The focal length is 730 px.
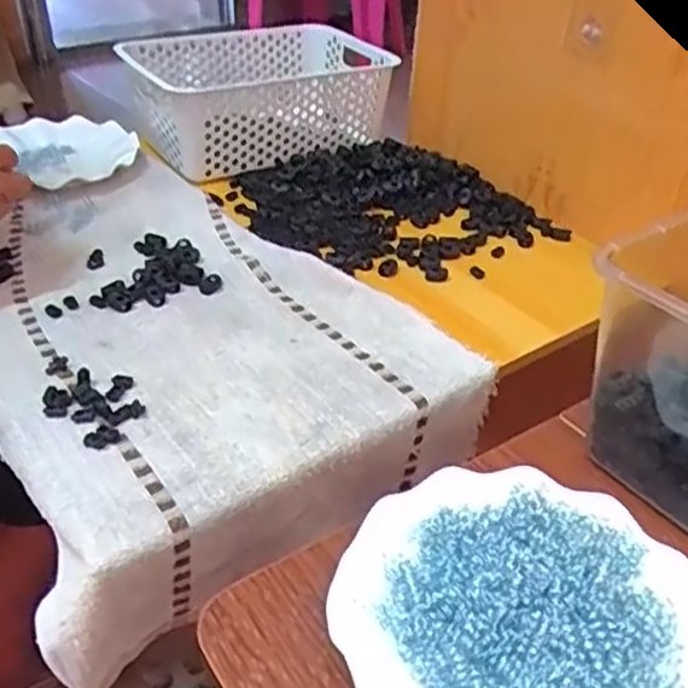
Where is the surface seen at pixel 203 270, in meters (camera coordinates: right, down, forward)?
(-0.130, -0.068, 0.677)

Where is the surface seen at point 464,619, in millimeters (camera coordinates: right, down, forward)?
(58, 133, 351)

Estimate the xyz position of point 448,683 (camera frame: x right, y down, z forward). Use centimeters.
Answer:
(4.8, 15.6, 33.5)

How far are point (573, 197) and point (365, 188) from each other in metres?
0.224

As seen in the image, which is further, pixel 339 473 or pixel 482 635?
pixel 339 473

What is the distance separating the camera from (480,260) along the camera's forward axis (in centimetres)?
72.6

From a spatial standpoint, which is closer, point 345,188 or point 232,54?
point 345,188

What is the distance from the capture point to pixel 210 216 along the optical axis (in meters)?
0.743

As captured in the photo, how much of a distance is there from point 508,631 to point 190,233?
0.502m

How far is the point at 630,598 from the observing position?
0.360m

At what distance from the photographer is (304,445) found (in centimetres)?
50.6

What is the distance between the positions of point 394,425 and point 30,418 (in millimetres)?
261

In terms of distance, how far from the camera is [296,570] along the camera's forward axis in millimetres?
402

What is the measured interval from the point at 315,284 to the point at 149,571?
0.302 meters

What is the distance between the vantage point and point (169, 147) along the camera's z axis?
0.815 metres

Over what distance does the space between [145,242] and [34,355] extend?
17.6 centimetres

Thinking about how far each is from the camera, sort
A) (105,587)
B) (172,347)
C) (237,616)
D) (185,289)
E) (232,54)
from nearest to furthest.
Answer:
1. (237,616)
2. (105,587)
3. (172,347)
4. (185,289)
5. (232,54)

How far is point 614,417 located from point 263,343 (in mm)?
283

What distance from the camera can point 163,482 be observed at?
0.477 metres

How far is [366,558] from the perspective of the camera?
15.06 inches

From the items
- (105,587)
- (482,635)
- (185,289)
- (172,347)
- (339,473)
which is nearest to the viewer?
(482,635)

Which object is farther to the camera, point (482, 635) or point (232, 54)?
point (232, 54)

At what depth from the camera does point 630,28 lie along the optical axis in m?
0.662
